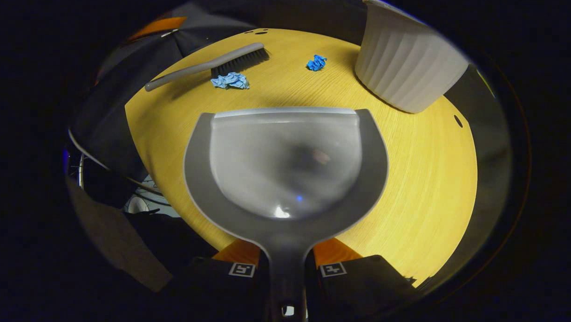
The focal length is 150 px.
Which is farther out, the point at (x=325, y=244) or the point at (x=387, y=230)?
the point at (x=387, y=230)

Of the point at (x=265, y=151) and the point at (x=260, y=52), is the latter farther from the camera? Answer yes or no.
yes

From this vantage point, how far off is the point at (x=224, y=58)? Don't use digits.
eighteen centimetres

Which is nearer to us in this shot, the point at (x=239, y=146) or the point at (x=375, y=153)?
the point at (x=375, y=153)

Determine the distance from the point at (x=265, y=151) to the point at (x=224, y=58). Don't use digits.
twenty-one centimetres

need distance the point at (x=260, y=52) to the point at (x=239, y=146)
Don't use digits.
twenty-four centimetres

